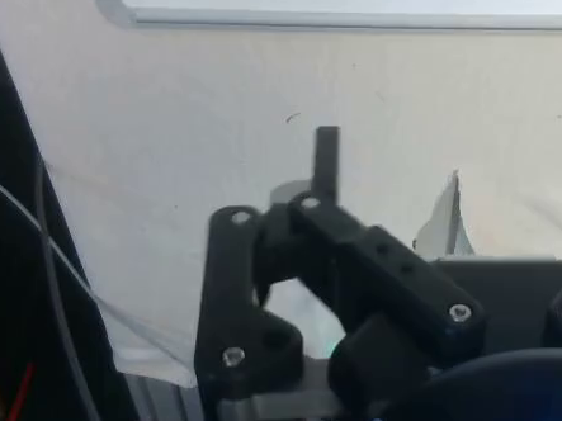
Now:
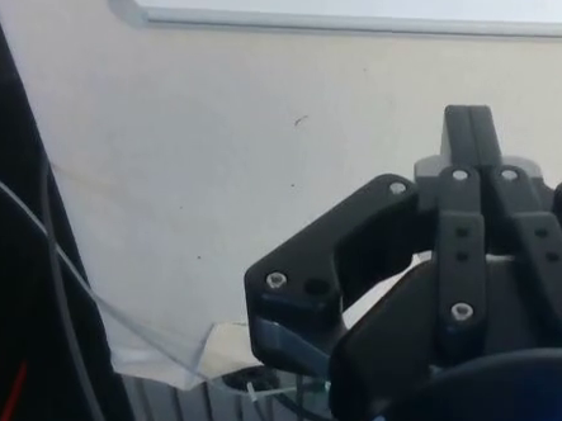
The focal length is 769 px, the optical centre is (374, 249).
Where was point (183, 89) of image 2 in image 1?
[174, 88]
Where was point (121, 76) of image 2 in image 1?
[112, 77]
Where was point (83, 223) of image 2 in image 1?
[80, 224]
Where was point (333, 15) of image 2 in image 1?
[321, 12]
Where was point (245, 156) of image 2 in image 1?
[239, 154]
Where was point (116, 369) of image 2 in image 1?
[118, 368]
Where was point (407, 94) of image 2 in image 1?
[399, 89]
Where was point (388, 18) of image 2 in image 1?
[377, 13]
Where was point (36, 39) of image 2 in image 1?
[26, 42]
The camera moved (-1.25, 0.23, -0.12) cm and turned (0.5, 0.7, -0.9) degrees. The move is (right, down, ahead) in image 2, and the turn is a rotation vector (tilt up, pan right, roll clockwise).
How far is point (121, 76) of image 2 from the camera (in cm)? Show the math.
Same point in image 1: (112, 77)
Lens distortion: small
With the camera's turn undone = (112, 77) rotated by (-0.5, -0.7, 0.9) degrees = (105, 79)
Disparity in x = 105 − 121 = -16 px
Pixels from centre = 105 − 374 = -269 px
Depth = (focal length × move right − pixels from centre × move ahead) ÷ disparity = (769 × (-1.25) − (-269) × (-0.12)) ÷ (-16) = (-961.25 − 32.28) ÷ (-16) = -993.53 ÷ (-16) = 62.1 cm
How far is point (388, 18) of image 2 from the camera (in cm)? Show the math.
Same point in image 1: (377, 13)
Lens distortion: small
With the camera's turn undone = (377, 13) rotated by (-0.5, -0.7, 0.9) degrees = (371, 20)
Disparity in x = 371 − 388 = -17 px
Pixels from centre = 371 − 374 = -3 px
Depth = (focal length × move right − pixels from centre × move ahead) ÷ disparity = (769 × (-1.25) − (-3) × (-0.12)) ÷ (-17) = (-961.25 − 0.36) ÷ (-17) = -961.61 ÷ (-17) = 56.6 cm
